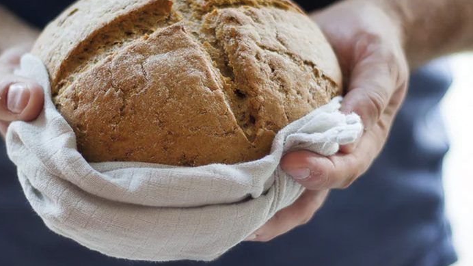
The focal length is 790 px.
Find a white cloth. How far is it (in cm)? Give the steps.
Location: (159, 189)
Edge pixels: (22, 186), (359, 137)
Size in the image = sqrt((359 - 22)^2 + (186 - 137)^2) = 341 px
Physical size ≈ 21.5 cm
Distance = focal length * physical size / size in the image = 790 * 21.5 / 341 = 49.8 cm
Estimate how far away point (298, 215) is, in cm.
57.0
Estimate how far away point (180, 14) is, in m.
0.55
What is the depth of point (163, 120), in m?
0.50
